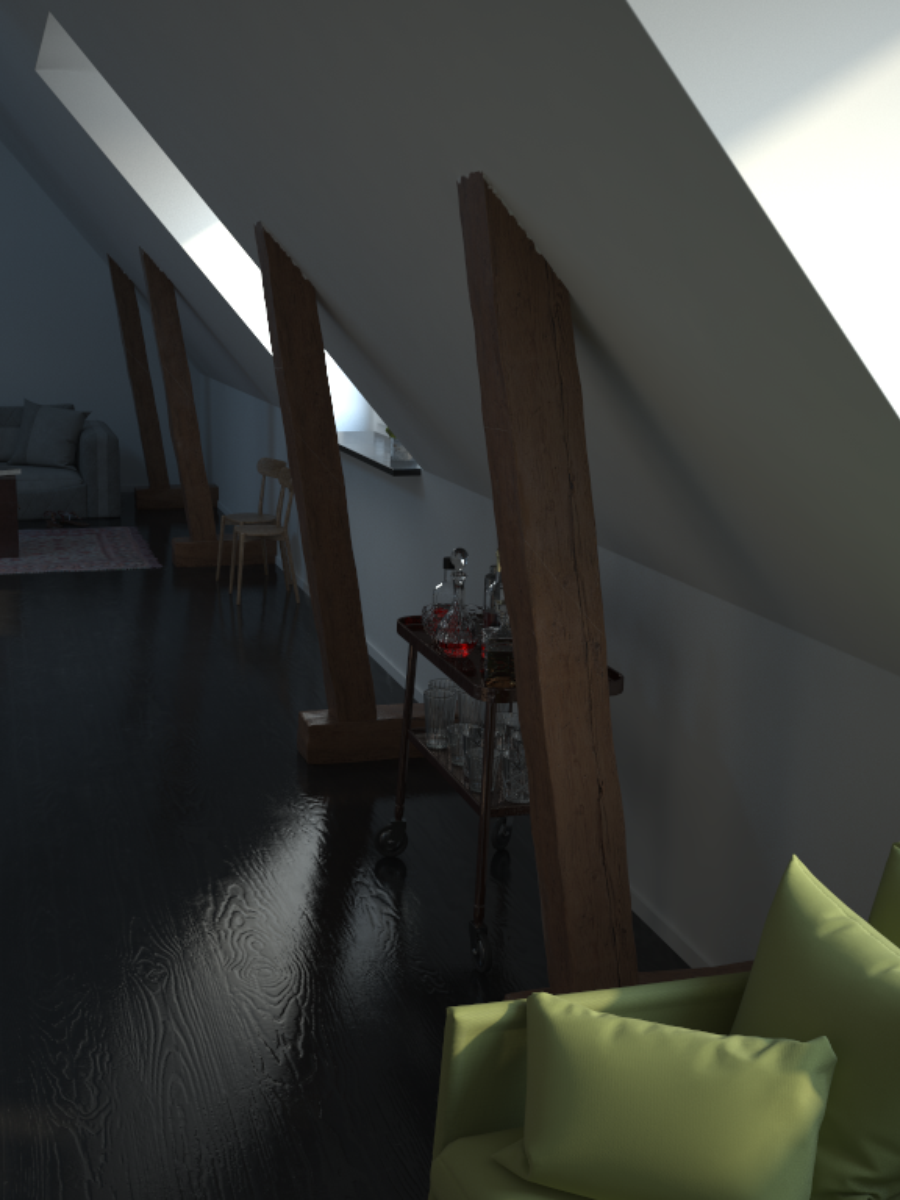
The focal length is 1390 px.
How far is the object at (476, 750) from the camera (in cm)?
365.7
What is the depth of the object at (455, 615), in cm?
364.4
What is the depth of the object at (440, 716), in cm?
389.0
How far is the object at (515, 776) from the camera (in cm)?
349.2
